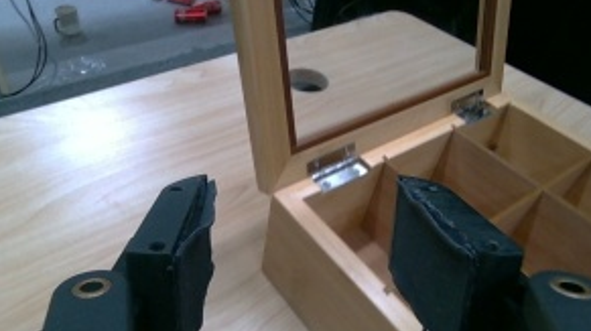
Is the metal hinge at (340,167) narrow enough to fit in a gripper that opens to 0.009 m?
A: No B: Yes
A

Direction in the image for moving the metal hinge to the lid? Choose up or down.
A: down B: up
B

